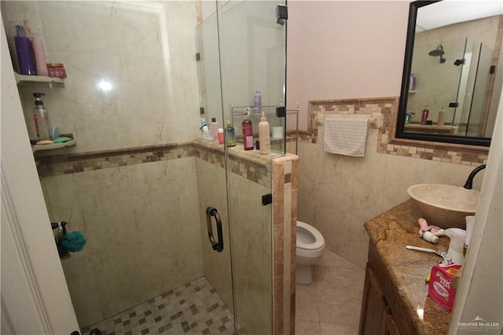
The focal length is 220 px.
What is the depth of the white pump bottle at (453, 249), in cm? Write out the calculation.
Edge pixels: (454, 227), (452, 264)
True size ~ 12.4 cm
Size in the image = sqrt((454 - 452)**2 + (264 - 227)**2) = 37 px
Depth = focal length * true size / size in the image = 220 * 12.4 / 37 = 73.7 cm
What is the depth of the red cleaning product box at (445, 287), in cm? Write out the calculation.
Edge pixels: (454, 264), (446, 310)
True size ~ 14.5 cm
Size in the image = sqrt((454 - 446)**2 + (310 - 264)**2) = 47 px
Depth = focal length * true size / size in the image = 220 * 14.5 / 47 = 67.9 cm
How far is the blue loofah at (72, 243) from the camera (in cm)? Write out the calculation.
Edge pixels: (61, 241), (86, 241)
True size ~ 12.0 cm
Size in the image = 86 - 61 = 25 px
Depth = focal length * true size / size in the image = 220 * 12.0 / 25 = 105.6 cm
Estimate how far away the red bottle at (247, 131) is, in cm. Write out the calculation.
Edge pixels: (246, 107), (249, 150)
True size ~ 26.0 cm
Size in the image = sqrt((249 - 246)**2 + (150 - 107)**2) = 43 px
Depth = focal length * true size / size in the image = 220 * 26.0 / 43 = 133.0 cm
